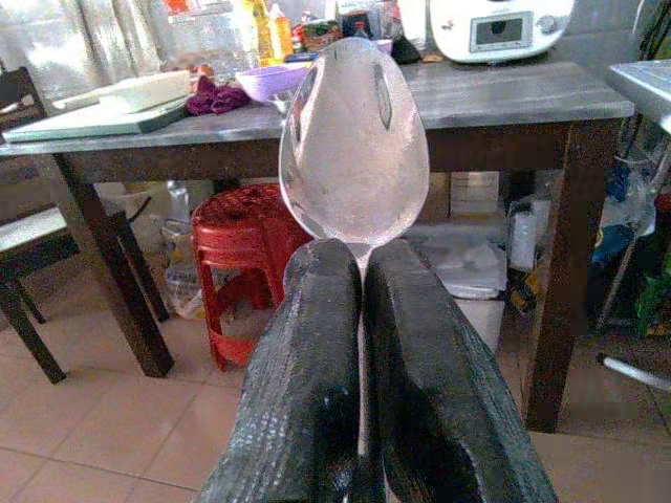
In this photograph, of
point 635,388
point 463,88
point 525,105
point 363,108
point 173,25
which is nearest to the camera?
point 363,108

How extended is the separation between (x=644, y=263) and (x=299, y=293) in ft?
3.827

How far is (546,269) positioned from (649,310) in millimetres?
480

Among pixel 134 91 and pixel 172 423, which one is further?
pixel 172 423

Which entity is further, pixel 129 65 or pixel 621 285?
pixel 129 65

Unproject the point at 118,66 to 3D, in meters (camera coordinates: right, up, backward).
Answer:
(-0.703, 0.584, -1.389)

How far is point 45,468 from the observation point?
101.7 centimetres

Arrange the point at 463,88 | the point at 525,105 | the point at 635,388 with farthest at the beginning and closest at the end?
the point at 635,388 > the point at 463,88 > the point at 525,105

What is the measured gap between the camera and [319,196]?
0.378 ft

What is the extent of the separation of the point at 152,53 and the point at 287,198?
1.462 metres

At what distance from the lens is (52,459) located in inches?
40.75

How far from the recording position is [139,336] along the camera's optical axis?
114.4 centimetres

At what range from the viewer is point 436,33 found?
905 millimetres

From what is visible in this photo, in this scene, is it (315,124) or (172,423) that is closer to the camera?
(315,124)

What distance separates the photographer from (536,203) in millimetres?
1101

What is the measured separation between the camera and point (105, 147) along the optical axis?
31.19 inches

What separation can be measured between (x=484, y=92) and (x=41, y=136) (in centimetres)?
84.6

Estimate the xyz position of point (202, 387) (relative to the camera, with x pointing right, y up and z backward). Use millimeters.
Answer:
(-362, -391, -1171)

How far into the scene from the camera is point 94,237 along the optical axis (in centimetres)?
97.7

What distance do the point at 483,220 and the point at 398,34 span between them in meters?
0.538

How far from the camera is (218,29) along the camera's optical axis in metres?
1.240

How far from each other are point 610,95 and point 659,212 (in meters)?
0.531

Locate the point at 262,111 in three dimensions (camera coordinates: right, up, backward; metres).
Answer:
(-0.136, 0.254, -0.808)
